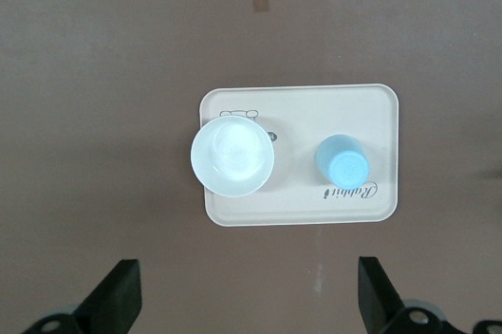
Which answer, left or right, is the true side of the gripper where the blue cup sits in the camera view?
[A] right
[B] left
A
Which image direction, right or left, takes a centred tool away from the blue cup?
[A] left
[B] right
A
